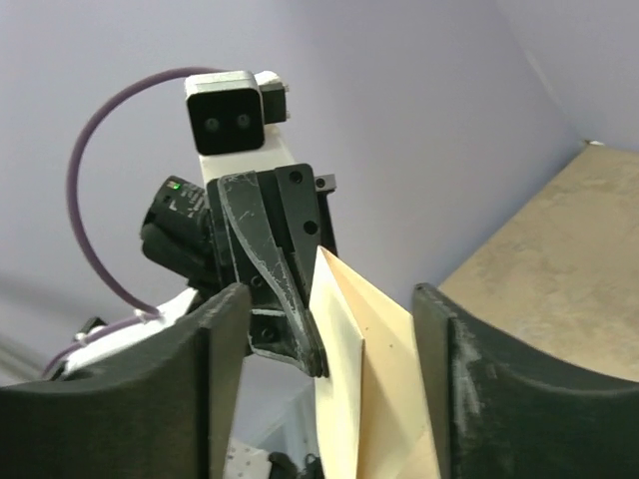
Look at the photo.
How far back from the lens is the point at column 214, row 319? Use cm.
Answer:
The depth of the point at column 214, row 319 is 13.1 centimeters.
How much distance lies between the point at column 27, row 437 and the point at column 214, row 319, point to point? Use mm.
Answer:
distance from the point at column 27, row 437 to the point at column 214, row 319 is roughly 76 millimeters
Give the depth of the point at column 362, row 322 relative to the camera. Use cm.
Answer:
Seen from the camera, the point at column 362, row 322 lies at a depth of 15.0 centimeters.
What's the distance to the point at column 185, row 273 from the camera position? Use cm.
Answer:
The point at column 185, row 273 is at a depth of 34.6 centimeters.
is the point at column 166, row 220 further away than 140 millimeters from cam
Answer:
yep
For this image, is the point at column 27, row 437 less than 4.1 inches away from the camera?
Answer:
yep
